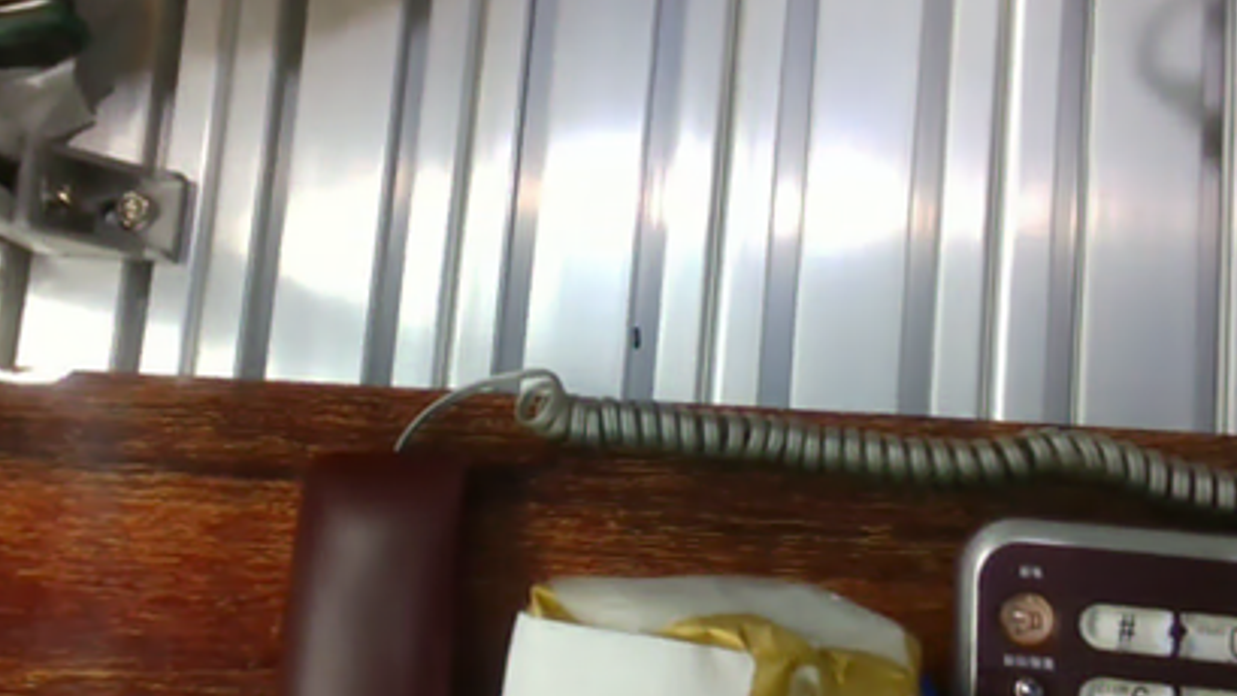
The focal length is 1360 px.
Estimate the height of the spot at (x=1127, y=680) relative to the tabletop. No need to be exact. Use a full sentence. The spot at (x=1127, y=680) is 0.03 m above the tabletop.
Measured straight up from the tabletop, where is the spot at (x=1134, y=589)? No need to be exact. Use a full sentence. The spot at (x=1134, y=589) is 0.03 m above the tabletop.
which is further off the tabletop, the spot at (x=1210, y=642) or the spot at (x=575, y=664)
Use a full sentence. The one that's higher is the spot at (x=575, y=664).
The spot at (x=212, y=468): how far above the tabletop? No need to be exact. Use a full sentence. The spot at (x=212, y=468) is 0.00 m above the tabletop.
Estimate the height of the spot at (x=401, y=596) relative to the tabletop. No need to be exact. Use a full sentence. Measured up from the tabletop, the spot at (x=401, y=596) is at 0.03 m.
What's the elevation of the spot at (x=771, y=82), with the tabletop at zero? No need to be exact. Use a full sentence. Relative to the tabletop, the height of the spot at (x=771, y=82) is 0.00 m.
